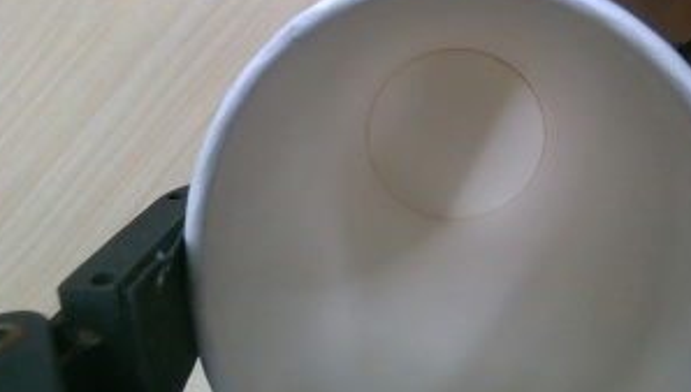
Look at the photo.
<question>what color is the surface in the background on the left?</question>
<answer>light beige wood</answer>
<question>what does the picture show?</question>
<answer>it's a close-up view into an empty white cup, with a black gripper finger at its left side and a light wood-grain surface behind it.</answer>
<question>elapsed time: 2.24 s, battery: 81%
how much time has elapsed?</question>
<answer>2.24 s</answer>
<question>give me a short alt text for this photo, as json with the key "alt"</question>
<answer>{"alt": "looking down into an empty white cup beside a black gripper finger"}</answer>
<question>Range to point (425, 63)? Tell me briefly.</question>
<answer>The image puts point (425, 63) at a depth of 0.123 m.</answer>
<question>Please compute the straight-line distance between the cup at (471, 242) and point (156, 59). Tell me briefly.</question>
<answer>The cup at (471, 242) and point (156, 59) are 0.191 m apart.</answer>
